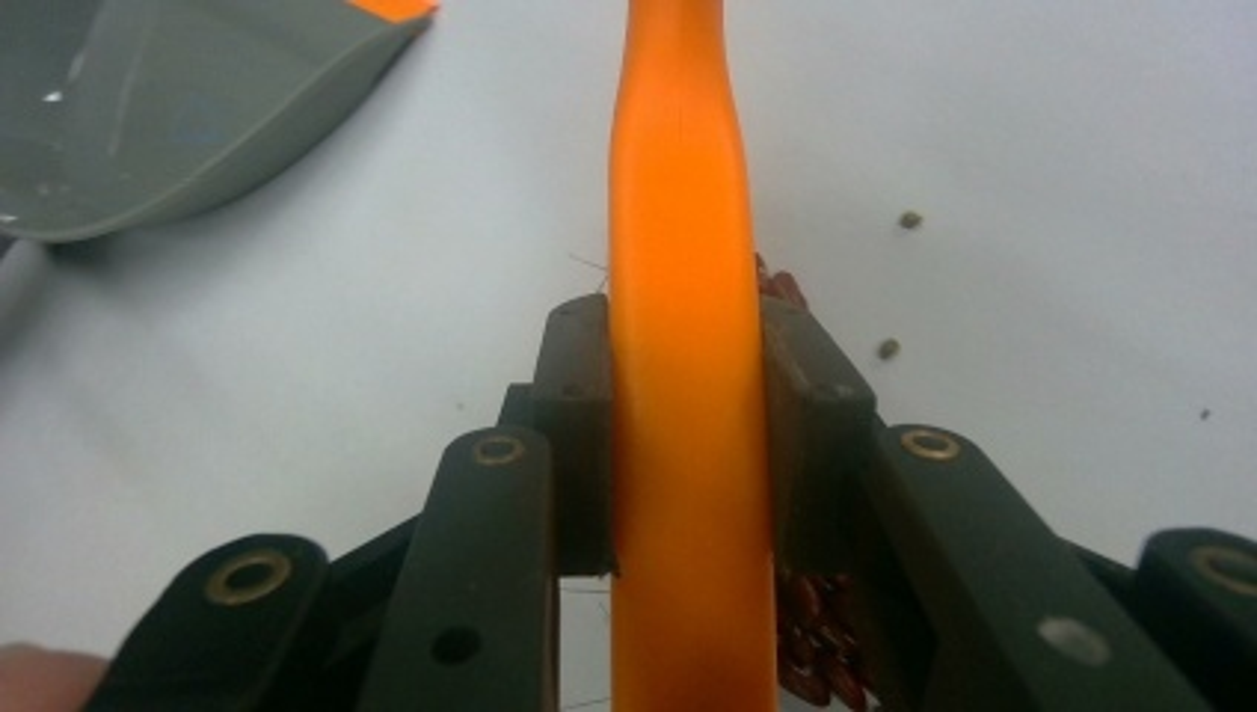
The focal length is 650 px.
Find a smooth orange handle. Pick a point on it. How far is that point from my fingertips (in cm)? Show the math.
Where the fingertips would meet: pixel (677, 405), depth ≈ 11.2 cm
Smooth orange handle: pixel (692, 588), depth ≈ 8.2 cm
Ahead = object depth - fingertip depth = 8.2 - 11.2 = -3.0 cm
Right of the fingertips ≈ -0.1 cm
Down from the fingertips ≈ 2.1 cm
Total distance = √(ahead² + right² + down²) = √((-3.0)² + (-0.1)² + 2.1²) = 3.7 cm
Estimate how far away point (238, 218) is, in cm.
23.3
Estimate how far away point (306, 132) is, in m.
0.22
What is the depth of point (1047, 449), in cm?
14.7
